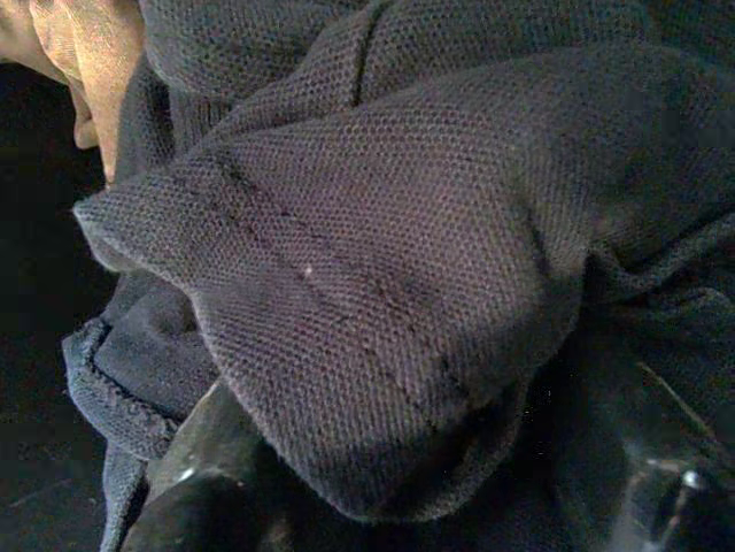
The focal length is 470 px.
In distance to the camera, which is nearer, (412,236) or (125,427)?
(412,236)

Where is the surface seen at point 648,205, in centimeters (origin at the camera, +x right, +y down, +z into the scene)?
(4.1, -1.0, 6.9)

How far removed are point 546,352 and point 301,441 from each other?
0.034 m

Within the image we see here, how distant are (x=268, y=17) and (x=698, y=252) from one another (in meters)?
0.076

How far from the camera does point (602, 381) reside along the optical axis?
67 millimetres

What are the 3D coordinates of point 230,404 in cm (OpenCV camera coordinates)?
(-2.0, 1.8, 6.5)

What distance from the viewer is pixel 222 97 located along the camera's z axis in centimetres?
7.5

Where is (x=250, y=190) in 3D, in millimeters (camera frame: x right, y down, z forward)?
(-17, -12, 64)

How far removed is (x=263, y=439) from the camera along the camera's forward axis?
0.198 feet

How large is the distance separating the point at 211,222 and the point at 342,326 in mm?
24

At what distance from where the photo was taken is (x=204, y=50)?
0.071 metres

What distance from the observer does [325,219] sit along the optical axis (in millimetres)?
64

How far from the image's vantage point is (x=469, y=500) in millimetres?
71

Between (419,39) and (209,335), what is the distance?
49 millimetres

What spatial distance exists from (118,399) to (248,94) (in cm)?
5.9

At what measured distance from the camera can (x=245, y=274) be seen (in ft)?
0.206

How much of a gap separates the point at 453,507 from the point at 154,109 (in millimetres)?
82

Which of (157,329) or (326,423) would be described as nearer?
(326,423)

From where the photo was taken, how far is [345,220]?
0.064 metres

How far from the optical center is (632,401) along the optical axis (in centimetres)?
6.3
